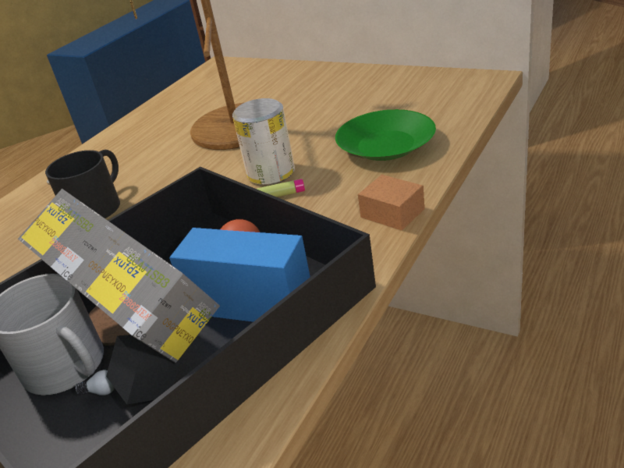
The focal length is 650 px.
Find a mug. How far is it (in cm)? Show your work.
Location: (88, 182)
Endpoints: (50, 185), (112, 183)
Size in the image = sqrt((112 - 50)^2 + (185 - 183)^2) = 62 px
Real size: about 8.4 cm
Distance = focal length * real size / size in the image = 650 * 8.4 / 62 = 88.1 cm
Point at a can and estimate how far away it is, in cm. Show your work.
Location: (264, 141)
Endpoints: (255, 100), (274, 183)
Size in the image = sqrt((274 - 255)^2 + (183 - 100)^2) = 85 px
Real size: about 12.4 cm
Distance = focal length * real size / size in the image = 650 * 12.4 / 85 = 94.8 cm
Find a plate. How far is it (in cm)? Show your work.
Location: (385, 133)
Endpoints: (335, 134), (434, 134)
Size in the image = 434 - 335 = 99 px
Real size: about 15.2 cm
Distance = focal length * real size / size in the image = 650 * 15.2 / 99 = 99.8 cm
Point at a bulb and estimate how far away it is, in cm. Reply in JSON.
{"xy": [96, 384], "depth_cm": 65.2}
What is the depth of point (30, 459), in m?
0.614
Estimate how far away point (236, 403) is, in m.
0.628
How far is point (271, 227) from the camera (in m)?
0.832
